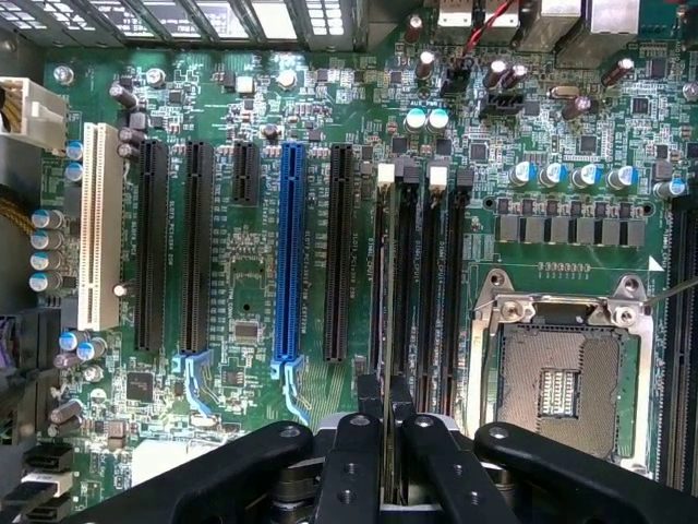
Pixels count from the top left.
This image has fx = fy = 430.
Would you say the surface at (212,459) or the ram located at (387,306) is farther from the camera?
The ram located at (387,306) is the farther one.

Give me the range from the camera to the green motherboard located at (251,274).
The camera is 188 millimeters from the green motherboard located at (251,274).

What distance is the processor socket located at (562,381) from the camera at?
Around 180 millimeters.

